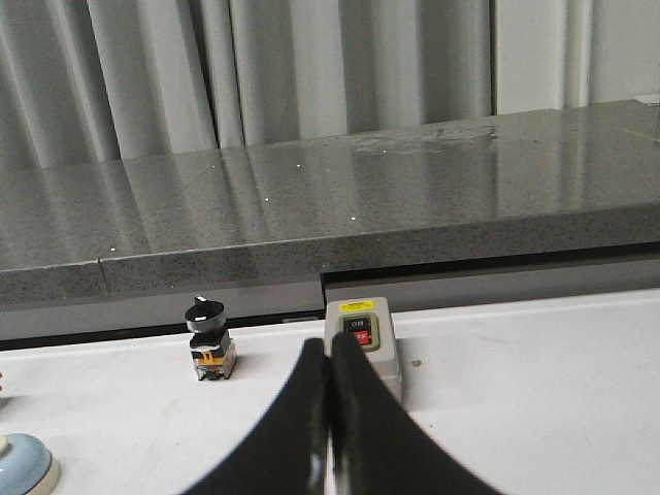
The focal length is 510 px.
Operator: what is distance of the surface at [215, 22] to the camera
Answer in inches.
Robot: about 40.9 in
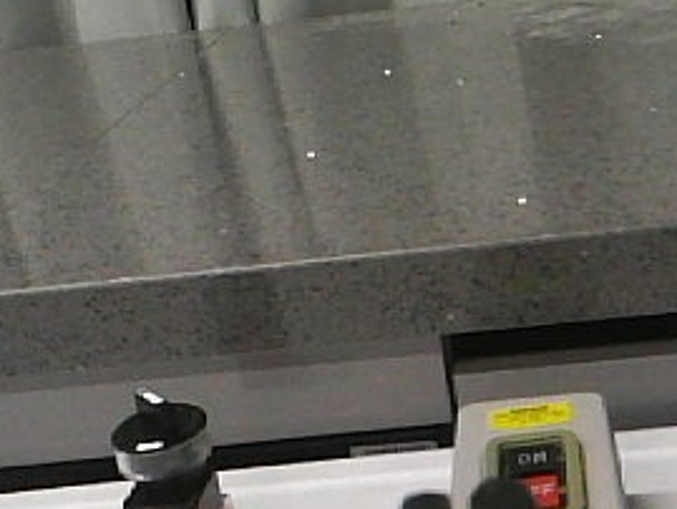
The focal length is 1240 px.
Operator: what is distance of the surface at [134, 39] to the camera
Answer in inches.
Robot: about 45.1 in
